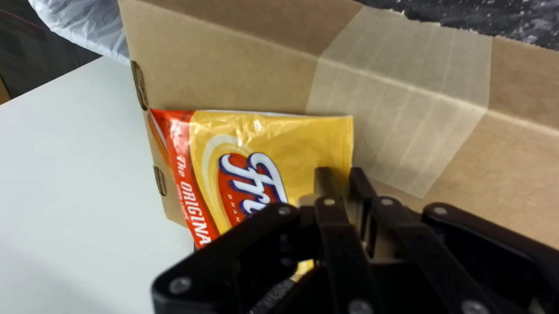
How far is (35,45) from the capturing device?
2037mm

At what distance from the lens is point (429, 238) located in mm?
97

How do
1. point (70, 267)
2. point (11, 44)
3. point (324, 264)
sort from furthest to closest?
point (11, 44)
point (70, 267)
point (324, 264)

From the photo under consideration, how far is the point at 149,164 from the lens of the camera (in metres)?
0.721

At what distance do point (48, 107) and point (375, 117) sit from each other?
0.905 metres

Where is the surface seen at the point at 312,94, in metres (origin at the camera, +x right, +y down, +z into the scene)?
(0.016, -0.033, 0.166)

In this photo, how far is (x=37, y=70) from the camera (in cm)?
222.2

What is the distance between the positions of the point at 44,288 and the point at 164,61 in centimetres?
50.1

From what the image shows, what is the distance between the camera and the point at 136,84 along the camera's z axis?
0.737 feet

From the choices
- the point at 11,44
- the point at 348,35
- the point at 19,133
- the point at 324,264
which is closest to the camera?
the point at 324,264

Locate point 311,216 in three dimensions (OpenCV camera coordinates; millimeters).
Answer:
(12, 23, 127)

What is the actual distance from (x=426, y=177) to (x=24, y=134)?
0.866 meters

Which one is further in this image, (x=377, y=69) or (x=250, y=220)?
(x=377, y=69)

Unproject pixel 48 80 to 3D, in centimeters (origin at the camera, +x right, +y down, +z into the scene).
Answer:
(-162.3, -53.9, 223.5)

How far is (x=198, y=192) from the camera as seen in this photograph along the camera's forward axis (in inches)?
8.32

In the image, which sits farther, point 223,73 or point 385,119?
point 223,73

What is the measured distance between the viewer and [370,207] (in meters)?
0.131

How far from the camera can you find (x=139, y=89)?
0.225 m

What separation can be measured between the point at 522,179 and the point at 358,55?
0.094m

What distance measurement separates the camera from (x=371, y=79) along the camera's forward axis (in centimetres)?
14.7

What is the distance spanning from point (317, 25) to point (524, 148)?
11.5 cm

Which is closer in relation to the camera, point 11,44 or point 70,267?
point 70,267

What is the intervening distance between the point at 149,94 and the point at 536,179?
9.03 inches
